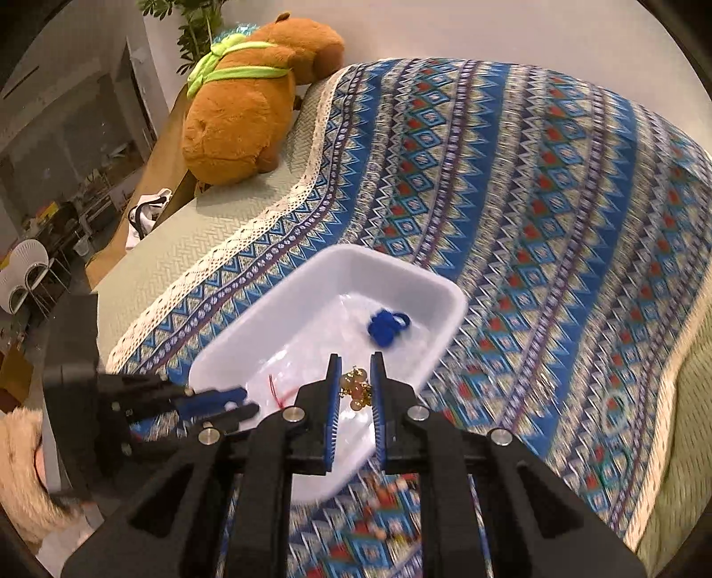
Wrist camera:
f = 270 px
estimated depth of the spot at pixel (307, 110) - 19.1 in
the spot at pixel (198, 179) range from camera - 17.2 in
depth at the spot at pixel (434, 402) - 11.0 in
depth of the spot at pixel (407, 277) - 13.3 in
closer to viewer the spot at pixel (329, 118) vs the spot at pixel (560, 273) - the spot at pixel (560, 273)
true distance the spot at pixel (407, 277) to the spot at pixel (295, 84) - 18.3 in
